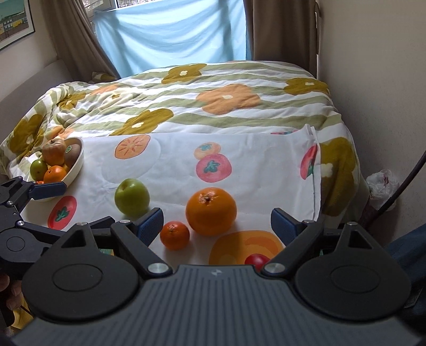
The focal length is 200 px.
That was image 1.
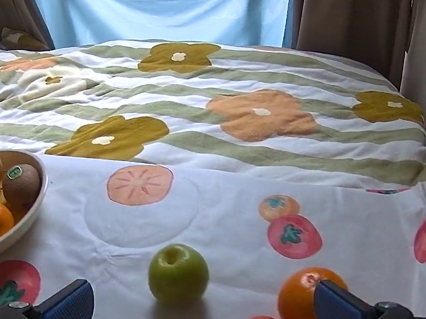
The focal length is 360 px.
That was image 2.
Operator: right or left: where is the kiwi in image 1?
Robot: Left.
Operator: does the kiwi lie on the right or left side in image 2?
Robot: Left.
